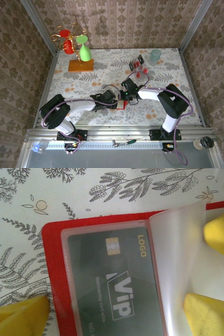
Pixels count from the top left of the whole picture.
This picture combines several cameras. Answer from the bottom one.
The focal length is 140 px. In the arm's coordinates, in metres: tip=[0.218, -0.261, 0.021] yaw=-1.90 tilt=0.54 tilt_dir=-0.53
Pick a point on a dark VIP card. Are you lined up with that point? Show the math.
Dark VIP card: pixel (115, 280)
Spot straight below the gripper: (115, 302)
Error right in the picture ≈ -0.001 m
Error up in the picture ≈ 0.015 m
Picture right, in the arm's axes = (cos(yaw), sin(yaw)) = (cos(-1.90), sin(-1.90)) = (-0.323, -0.946)
Picture up, in the arm's axes = (-sin(yaw), cos(yaw)) = (0.946, -0.323)
Move = error right · picture right + error up · picture up = -0.001 · (-0.323, -0.946) + 0.015 · (0.946, -0.323) = (0.015, -0.004) m
Goal = tip + move = (0.218, -0.261) + (0.015, -0.004) = (0.233, -0.265) m
Distance to move = √(0.015² + (-0.004)²) = 0.016 m
Lined up (within 0.02 m)? 0.016 < 0.02, so yes
